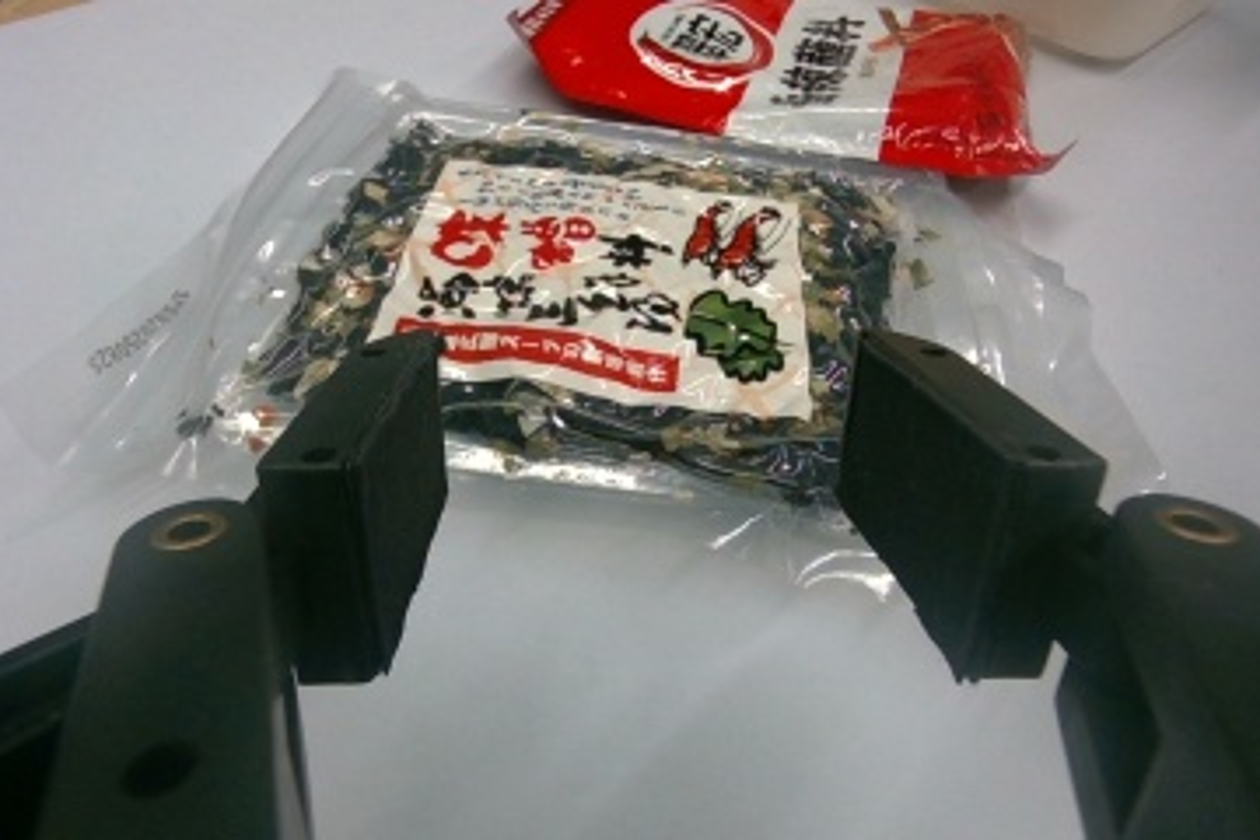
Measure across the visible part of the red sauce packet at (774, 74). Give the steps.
Real size ≈ 18.9 cm
Endpoints: (533, 51), (1024, 99)
Apparent size = √((1024 − 533)² + (99 − 51)²) = 493 px
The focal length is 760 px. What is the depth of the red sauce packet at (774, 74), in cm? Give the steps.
Depth = focal length × real size ÷ apparent size = 760 × 18.9 ÷ 493 = 29.1 cm
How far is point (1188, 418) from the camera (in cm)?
22.0
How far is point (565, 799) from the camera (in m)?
0.148
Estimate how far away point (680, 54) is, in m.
0.327
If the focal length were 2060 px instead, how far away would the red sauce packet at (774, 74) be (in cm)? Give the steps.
Depth = focal length × real size ÷ apparent size = 2060 × 18.9 ÷ 493 = 79.0 cm
